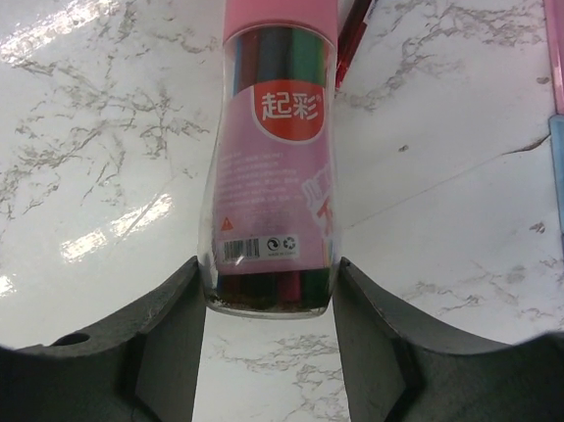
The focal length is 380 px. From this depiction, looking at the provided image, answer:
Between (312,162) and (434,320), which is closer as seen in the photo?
(434,320)

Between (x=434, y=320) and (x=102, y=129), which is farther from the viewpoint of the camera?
(x=102, y=129)

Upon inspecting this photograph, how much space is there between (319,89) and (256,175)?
0.04 metres

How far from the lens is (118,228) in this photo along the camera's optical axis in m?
0.19

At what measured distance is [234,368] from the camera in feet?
0.74

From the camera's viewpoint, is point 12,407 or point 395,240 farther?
point 395,240

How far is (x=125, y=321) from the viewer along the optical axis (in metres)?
0.09

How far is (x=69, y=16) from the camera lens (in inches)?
6.05

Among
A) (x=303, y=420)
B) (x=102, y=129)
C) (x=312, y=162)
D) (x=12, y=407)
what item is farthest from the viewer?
(x=303, y=420)

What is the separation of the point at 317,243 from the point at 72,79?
128mm

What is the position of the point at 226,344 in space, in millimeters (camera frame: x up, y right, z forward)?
(-77, -32, 220)

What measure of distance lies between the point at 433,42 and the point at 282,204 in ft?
0.40

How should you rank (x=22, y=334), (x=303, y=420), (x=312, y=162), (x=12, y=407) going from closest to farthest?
(x=12, y=407), (x=312, y=162), (x=22, y=334), (x=303, y=420)

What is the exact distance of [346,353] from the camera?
0.12 metres

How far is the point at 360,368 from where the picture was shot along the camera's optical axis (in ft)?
0.33

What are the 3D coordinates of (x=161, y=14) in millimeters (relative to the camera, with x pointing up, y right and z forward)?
(83, -51, 159)

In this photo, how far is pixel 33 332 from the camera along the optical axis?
0.652ft

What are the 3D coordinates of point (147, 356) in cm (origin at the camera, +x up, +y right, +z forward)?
(-3.0, -2.8, 7.8)

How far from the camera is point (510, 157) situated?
0.684ft

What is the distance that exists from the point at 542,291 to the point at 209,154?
22.5cm

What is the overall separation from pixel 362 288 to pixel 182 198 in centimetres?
11.0

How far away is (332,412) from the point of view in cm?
25.2

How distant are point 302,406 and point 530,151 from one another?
204 millimetres
